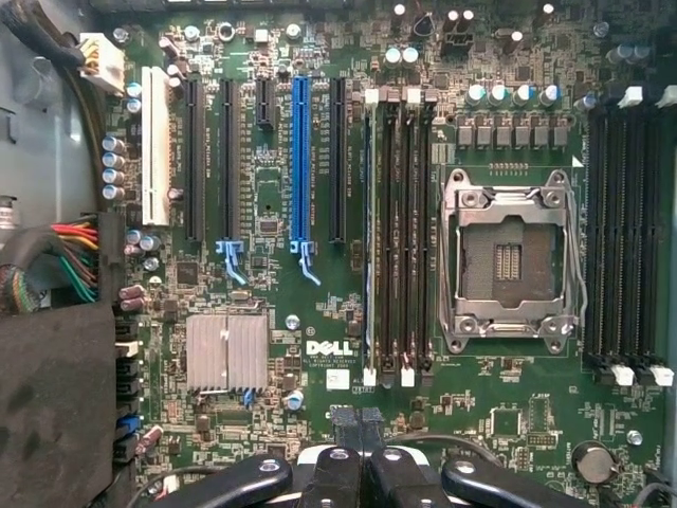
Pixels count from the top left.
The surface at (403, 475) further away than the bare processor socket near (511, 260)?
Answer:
no
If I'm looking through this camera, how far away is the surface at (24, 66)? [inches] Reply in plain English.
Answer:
From the lens, the surface at (24, 66) is about 8 inches away.
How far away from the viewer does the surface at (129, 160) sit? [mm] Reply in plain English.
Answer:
From the viewpoint of this photo, the surface at (129, 160) is 243 millimeters away.
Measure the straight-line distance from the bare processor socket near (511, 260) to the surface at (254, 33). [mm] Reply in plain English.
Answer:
The 3D distance between the bare processor socket near (511, 260) and the surface at (254, 33) comes to 197 millimeters.
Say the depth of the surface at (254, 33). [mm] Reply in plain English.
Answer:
The surface at (254, 33) has a depth from the camera of 239 millimeters.
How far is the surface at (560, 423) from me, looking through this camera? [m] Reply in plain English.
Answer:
The estimated depth of the surface at (560, 423) from the camera is 0.24 meters.
